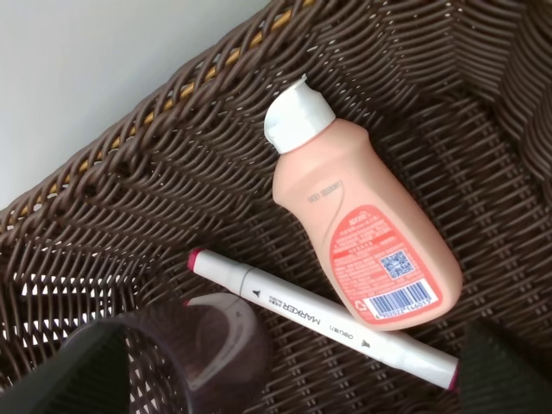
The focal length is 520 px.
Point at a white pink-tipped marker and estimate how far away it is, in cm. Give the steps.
Pixel: (319, 319)
Edges: (316, 331), (330, 301)
Span in pixels = sqrt((330 - 316)^2 + (331 - 301)^2) = 33 px
Real span ≈ 1.7 cm
Distance = focal length * real span / span in pixels = 520 * 1.7 / 33 = 26.8 cm
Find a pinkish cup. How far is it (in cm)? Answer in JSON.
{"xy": [208, 346], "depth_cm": 23.3}
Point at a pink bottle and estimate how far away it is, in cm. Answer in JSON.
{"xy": [363, 233], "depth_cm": 22.1}
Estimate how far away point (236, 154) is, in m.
0.256
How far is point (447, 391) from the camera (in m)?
0.251
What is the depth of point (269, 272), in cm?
29.2
